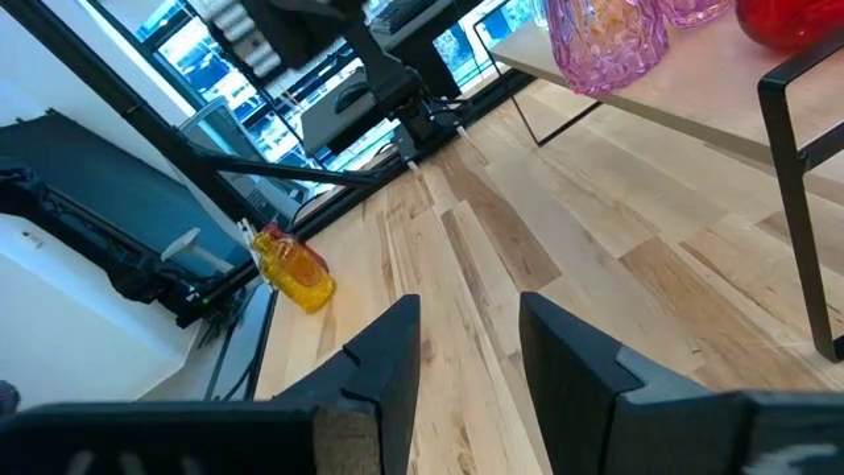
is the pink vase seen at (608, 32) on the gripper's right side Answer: yes
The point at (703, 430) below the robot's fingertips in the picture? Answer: yes
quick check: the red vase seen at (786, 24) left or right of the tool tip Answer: right
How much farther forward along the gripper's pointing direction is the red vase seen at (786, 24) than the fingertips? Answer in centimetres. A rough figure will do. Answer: 12
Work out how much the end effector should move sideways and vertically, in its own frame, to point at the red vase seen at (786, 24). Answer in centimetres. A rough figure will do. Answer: right by 15 / up by 8
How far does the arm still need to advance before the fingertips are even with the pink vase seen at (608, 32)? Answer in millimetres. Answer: 201
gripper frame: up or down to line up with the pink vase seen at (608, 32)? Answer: up
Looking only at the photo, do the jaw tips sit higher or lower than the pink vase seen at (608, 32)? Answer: lower
